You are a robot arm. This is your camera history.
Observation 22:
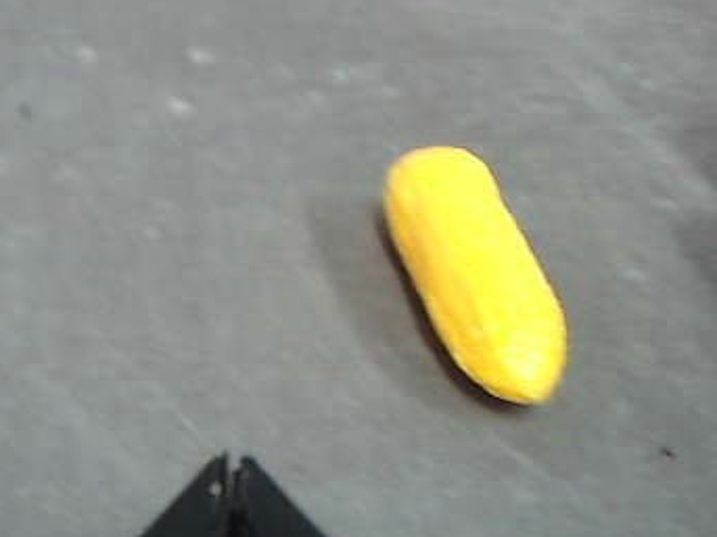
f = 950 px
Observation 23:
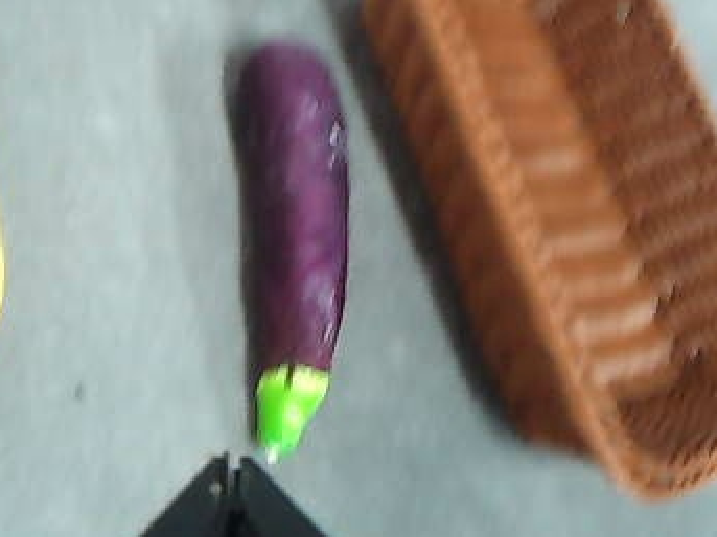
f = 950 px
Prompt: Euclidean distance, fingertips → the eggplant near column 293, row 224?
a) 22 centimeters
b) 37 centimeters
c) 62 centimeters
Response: a) 22 centimeters

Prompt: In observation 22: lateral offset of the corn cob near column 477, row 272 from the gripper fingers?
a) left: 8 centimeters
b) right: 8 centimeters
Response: b) right: 8 centimeters

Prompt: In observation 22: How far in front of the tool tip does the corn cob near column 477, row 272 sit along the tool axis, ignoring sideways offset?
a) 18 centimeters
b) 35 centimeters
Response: a) 18 centimeters

